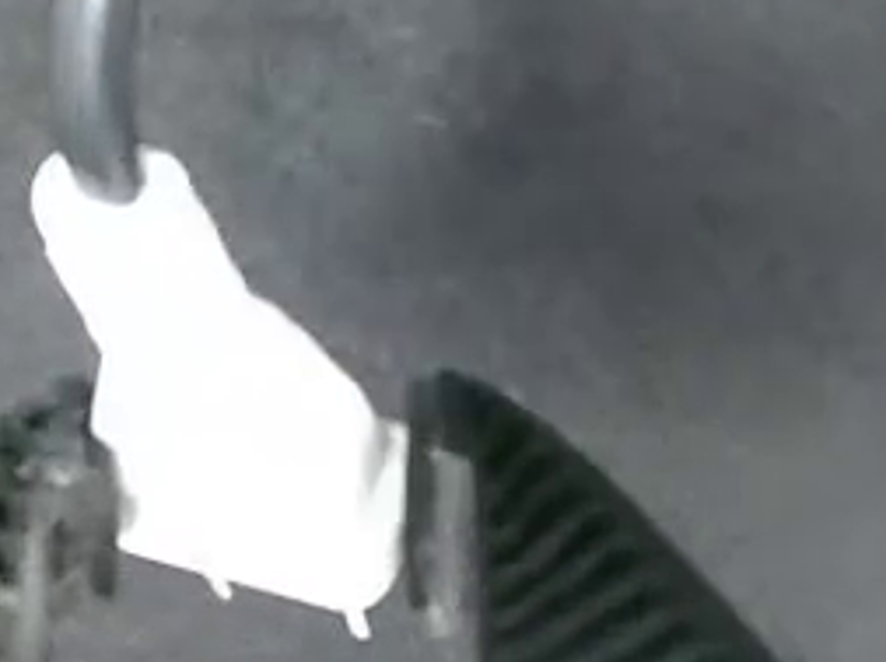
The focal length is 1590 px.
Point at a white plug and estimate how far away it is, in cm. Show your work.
Position in the image: (260, 471)
Edge pixels: (93, 426), (334, 364)
Apparent size = √((334 - 93)² + (426 - 364)²) = 249 px
Actual size ≈ 1.9 cm
Depth = focal length × actual size / apparent size = 1590 × 1.9 / 249 = 12.1 cm
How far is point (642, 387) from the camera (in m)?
0.15
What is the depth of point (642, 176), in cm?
14.0
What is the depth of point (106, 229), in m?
0.12
